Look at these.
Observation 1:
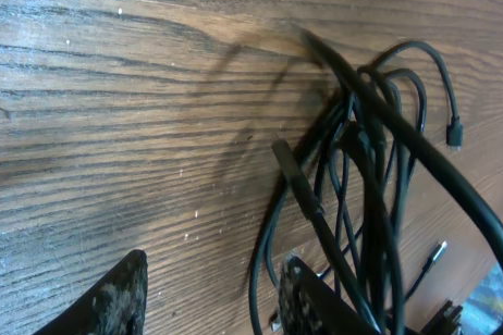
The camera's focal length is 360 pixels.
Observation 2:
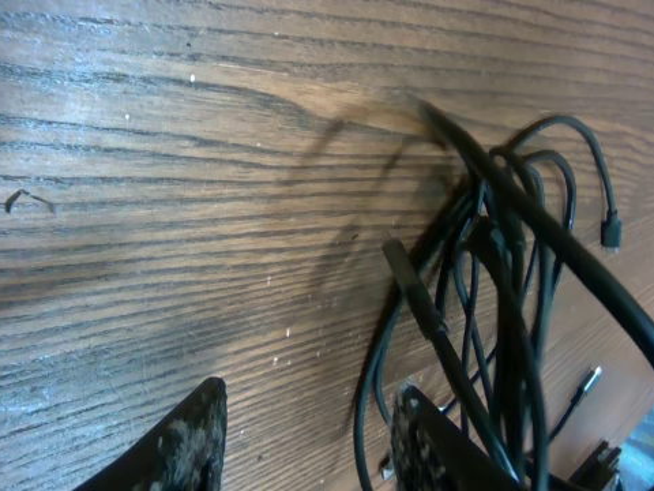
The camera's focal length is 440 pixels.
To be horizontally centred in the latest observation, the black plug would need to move left.
